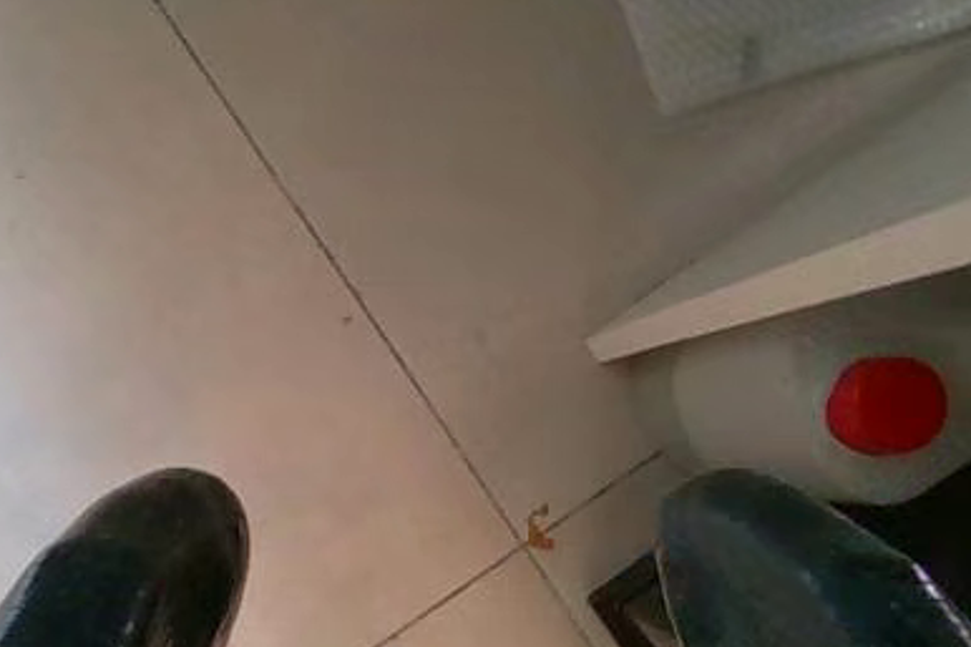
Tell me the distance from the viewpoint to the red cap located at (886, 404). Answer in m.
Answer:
around 0.475 metres
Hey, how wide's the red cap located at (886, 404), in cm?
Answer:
around 5.5 centimetres
